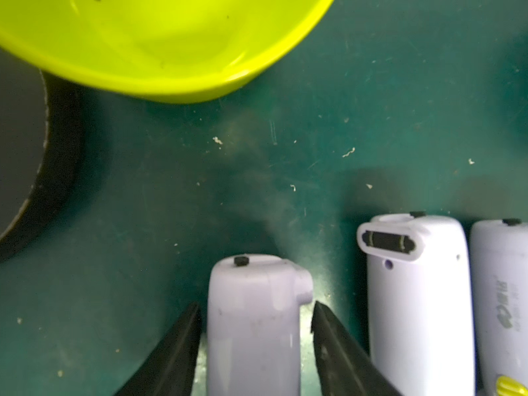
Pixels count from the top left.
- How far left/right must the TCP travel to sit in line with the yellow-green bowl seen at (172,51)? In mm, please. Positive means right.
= -36
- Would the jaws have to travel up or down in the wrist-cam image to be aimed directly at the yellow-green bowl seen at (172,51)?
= up
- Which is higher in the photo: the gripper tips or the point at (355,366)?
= the gripper tips
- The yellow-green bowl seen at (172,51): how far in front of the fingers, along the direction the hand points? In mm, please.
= 48
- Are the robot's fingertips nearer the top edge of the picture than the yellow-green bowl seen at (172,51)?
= no
